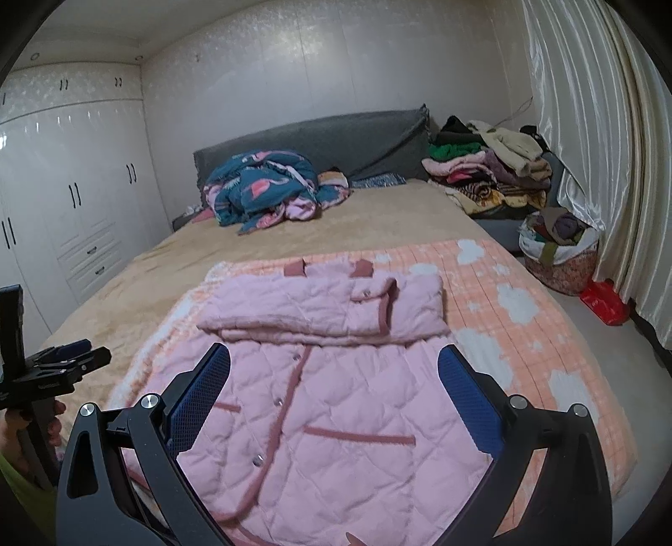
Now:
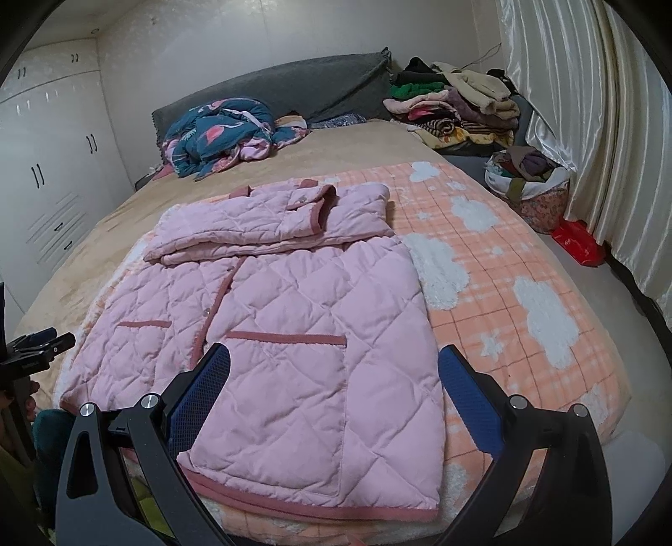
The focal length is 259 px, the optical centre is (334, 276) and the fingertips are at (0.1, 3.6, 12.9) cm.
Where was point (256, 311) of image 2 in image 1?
[331, 408]
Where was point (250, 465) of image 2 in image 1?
[332, 540]
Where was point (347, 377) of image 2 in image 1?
[416, 470]
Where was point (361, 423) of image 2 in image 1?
[427, 506]
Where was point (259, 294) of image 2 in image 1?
[332, 391]
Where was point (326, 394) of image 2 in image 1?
[399, 484]
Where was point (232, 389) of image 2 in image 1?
[315, 480]
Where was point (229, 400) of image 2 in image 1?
[312, 488]
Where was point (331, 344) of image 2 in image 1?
[403, 444]
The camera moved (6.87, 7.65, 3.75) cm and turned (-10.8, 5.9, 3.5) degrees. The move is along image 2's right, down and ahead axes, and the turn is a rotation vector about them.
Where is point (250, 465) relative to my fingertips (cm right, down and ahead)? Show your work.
Match in image 1: (332, 540)
Lens distortion: too large to triangulate
Depth by eye ≈ 17.1 cm
Right of the camera ≈ -7.3 cm
Down from the camera ≈ 16.5 cm
Offset = (right, down, depth) − fingertips = (-7.3, 16.5, 17.1) − (0.1, 3.6, 12.9) = (-7.4, 12.9, 4.2) cm
If I closed now, would that point be between the fingertips? no
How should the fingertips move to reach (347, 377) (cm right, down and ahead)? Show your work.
Match in image 1: (416, 470)
Lens distortion: too large to triangulate
Depth by eye ≈ 23.1 cm
Right of the camera ≈ 1.2 cm
Down from the camera ≈ 9.6 cm
Offset = (right, down, depth) − fingertips = (1.2, 9.6, 23.1) − (0.1, 3.6, 12.9) = (1.1, 6.0, 10.2) cm
If I closed now, would that point be between the fingertips? no
